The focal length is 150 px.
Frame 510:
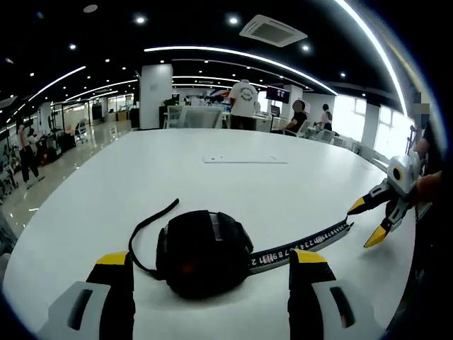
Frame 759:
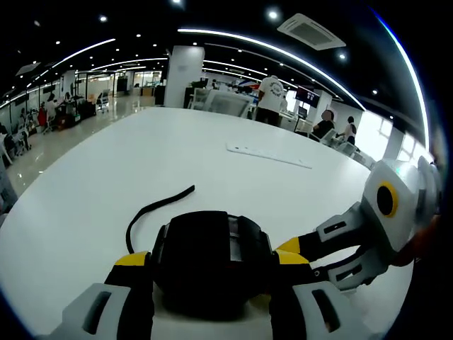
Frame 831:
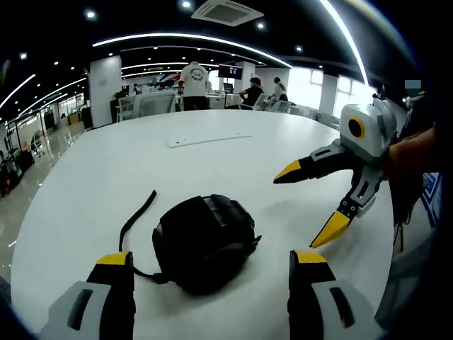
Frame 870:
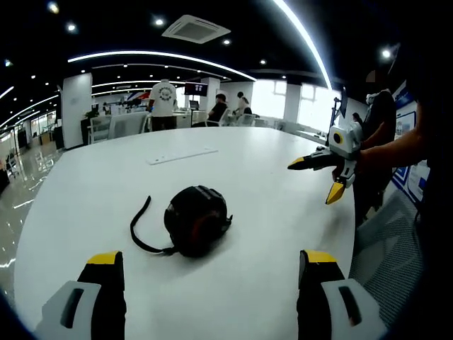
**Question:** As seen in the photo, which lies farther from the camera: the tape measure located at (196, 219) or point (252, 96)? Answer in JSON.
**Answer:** {"estimate": "point (252, 96)"}

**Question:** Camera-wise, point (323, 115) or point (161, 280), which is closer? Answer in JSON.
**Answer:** {"estimate": "point (161, 280)"}

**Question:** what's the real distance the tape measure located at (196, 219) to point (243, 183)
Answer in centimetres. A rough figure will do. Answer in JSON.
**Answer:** {"estimate_cm": 24}

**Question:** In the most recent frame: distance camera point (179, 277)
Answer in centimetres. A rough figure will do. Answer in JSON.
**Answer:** {"estimate_cm": 15}

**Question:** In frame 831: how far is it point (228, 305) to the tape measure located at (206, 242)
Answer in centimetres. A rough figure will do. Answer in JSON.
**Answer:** {"estimate_cm": 8}

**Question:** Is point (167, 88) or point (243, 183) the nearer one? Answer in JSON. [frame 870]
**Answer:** {"estimate": "point (243, 183)"}

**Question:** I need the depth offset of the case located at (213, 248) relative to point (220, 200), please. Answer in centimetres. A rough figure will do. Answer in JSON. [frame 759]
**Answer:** {"estimate_cm": -16}

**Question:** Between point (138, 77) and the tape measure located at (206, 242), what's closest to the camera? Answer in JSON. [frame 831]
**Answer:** {"estimate": "tape measure located at (206, 242)"}

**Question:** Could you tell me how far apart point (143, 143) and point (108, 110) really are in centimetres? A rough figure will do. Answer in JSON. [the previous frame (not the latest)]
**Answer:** {"estimate_cm": 517}

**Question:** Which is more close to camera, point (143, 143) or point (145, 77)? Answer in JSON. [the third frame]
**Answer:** {"estimate": "point (143, 143)"}

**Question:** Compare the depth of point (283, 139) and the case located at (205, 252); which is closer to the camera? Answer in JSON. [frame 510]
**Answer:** {"estimate": "case located at (205, 252)"}

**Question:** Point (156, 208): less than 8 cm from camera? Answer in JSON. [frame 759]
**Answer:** {"estimate": false}

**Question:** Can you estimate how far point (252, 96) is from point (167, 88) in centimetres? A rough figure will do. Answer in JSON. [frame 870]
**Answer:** {"estimate_cm": 459}

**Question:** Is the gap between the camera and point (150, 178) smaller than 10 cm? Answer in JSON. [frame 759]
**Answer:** {"estimate": false}

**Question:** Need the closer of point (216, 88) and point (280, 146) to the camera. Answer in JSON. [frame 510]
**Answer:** {"estimate": "point (280, 146)"}

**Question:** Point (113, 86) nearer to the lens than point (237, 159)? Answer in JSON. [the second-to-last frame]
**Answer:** {"estimate": false}

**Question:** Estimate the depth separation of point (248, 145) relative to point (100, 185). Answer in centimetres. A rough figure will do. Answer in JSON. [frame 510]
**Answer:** {"estimate_cm": 38}

